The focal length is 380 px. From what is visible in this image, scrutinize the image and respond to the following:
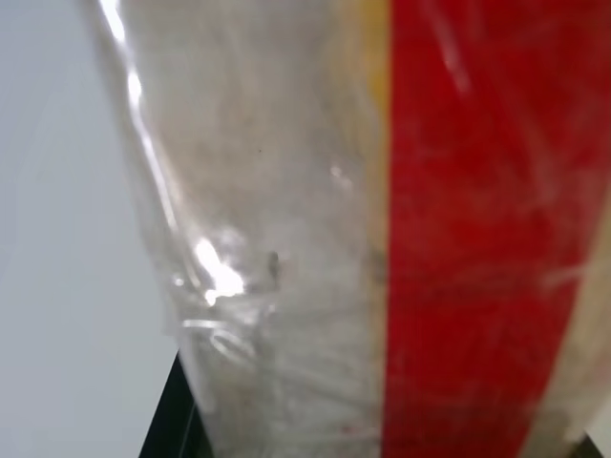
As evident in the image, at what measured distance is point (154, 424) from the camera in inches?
2.83
